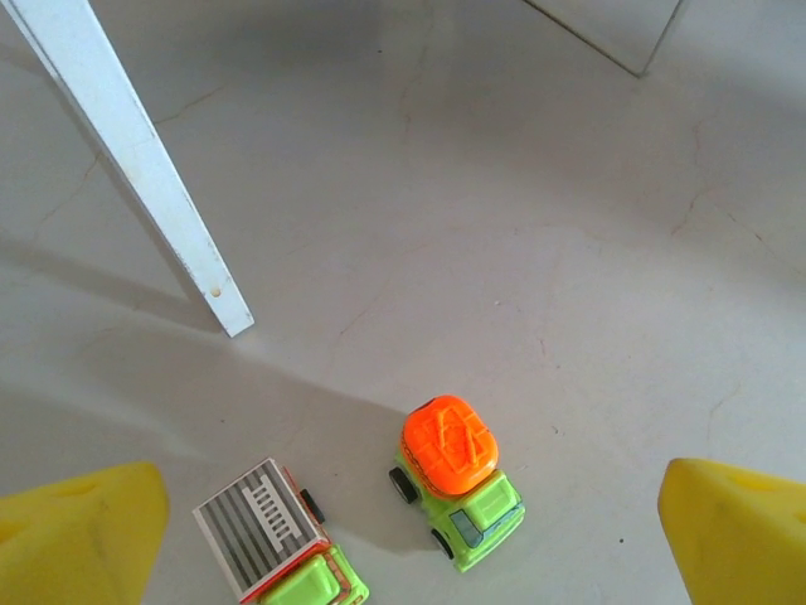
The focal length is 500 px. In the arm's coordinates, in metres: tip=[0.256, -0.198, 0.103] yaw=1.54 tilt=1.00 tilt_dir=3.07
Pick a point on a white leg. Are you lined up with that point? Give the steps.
White leg: pixel (63, 30)
Going straight down, the gripper lands at: (395, 540)
Offset right in the image ≈ -0.069 m
Offset up in the image ≈ 0.074 m
Image right, in the arm's axes = (cos(yaw), sin(yaw)) = (cos(1.54), sin(1.54)) = (0.031, 1.000)
Image up, in the arm's axes = (-sin(yaw), cos(yaw)) = (-1.000, 0.031)
Move = offset right · image right + offset up · image up = -0.069 · (0.031, 1.000) + 0.074 · (-1.000, 0.031) = (-0.076, -0.067) m
Goal = tip + move = (0.256, -0.198) + (-0.076, -0.067) = (0.180, -0.265) m
Distance to move = √((-0.076)² + (-0.067)²) = 0.101 m
Lined up (within 0.02 m)? 0.101 ≥ 0.02, so no
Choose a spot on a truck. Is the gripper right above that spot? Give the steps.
Truck: pixel (446, 456)
Going straight down, the gripper lands at: (395, 540)
Offset right in the image ≈ 0.013 m
Offset up in the image ≈ 0.018 m
Image right, in the arm's axes = (cos(yaw), sin(yaw)) = (cos(1.54), sin(1.54)) = (0.031, 1.000)
Image up, in the arm's axes = (-sin(yaw), cos(yaw)) = (-1.000, 0.031)
Move = offset right · image right + offset up · image up = 0.013 · (0.031, 1.000) + 0.018 · (-1.000, 0.031) = (-0.018, 0.014) m
Goal = tip + move = (0.256, -0.198) + (-0.018, 0.014) = (0.238, -0.184) m
Distance to move = √((-0.018)² + 0.014²) = 0.023 m
Lined up (within 0.02 m)? 0.023 ≥ 0.02, so no
